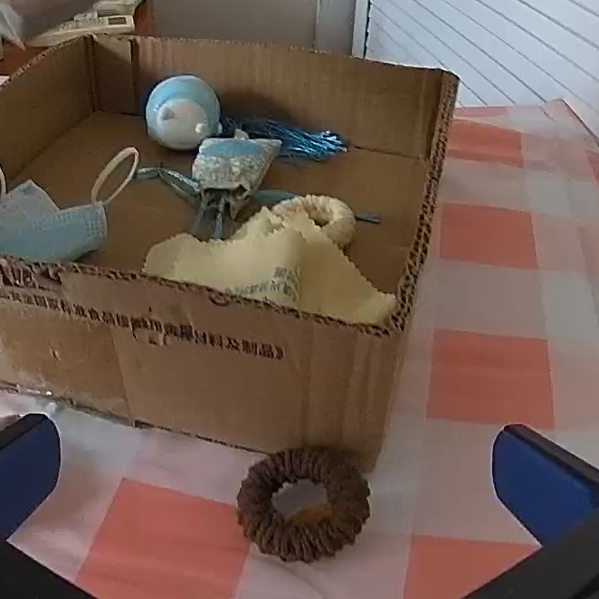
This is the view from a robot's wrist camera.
If the box seen at 139,318 were picked up and set down at the cream cloth seen at 275,273, it would have traveled across the image to the right.
Compared with the box seen at 139,318, the cream scrunchie seen at 325,219 sits to the right in the photo.
The horizontal direction the blue round plush must move in the image to reach the cream scrunchie seen at 325,219 is right.
